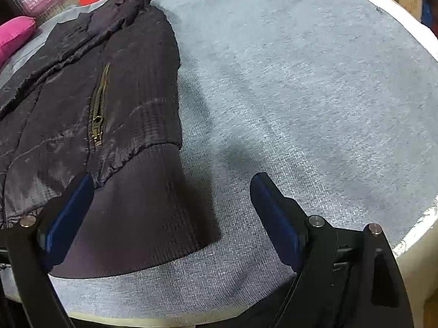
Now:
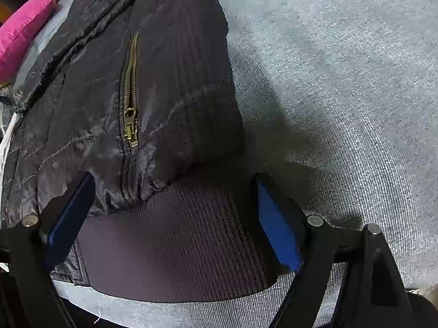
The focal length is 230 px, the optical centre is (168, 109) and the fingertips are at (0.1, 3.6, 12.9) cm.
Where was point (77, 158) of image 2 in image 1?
[48, 154]
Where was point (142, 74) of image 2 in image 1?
[111, 93]
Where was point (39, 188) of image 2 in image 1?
[7, 182]
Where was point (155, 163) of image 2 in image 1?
[114, 151]
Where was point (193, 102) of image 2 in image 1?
[146, 107]
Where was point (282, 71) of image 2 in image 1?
[213, 92]
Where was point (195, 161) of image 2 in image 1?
[144, 148]
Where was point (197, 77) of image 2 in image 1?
[151, 93]
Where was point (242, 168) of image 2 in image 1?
[178, 156]
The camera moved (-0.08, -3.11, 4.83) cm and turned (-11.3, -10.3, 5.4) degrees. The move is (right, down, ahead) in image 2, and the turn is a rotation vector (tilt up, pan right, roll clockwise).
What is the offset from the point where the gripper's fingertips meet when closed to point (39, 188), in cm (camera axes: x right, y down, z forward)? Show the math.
In image 1: (7, 182)
Lens distortion: too large to triangulate
Estimated depth ~ 21.3 cm
Right of the camera ~ -14.3 cm
Down from the camera ~ 8.7 cm
From the fingertips = (right, down, depth) - fingertips = (-14.3, 8.7, 21.3) - (0.1, 3.6, 12.9) = (-14.4, 5.1, 8.4) cm
Is that point where the fingertips would close? no
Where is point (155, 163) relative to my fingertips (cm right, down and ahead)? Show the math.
In image 1: (114, 151)
Lens distortion: small
Without the rotation = (114, 151) rotated by (11.3, 10.3, -5.4) degrees = (159, 107)
Shift in y = 107 - 163 = -56 px
Pixels from centre = 107 - 109 = -2 px
Depth = (focal length * move down - pixels from centre * move ahead) / shift = (230 * (-3.11) - (-2) * 4.83) / (-56) = (-715.3 - (-9.66)) / (-56) = -705.64 / (-56) = 12.6 cm
Right of the camera = (x - centre x) * depth / focal length = (155 - 168) * 12.6 / 230 = -0.7 cm
Down from the camera = (y - centre y) * depth / focal length = (163 - 109) * 12.6 / 230 = 3.0 cm
From the fingertips = (right, down, depth) - fingertips = (-0.7, 3.0, 12.6) - (0.1, 3.6, 12.9) = (-0.8, -0.6, -0.3) cm
Is that point where the fingertips would close? yes
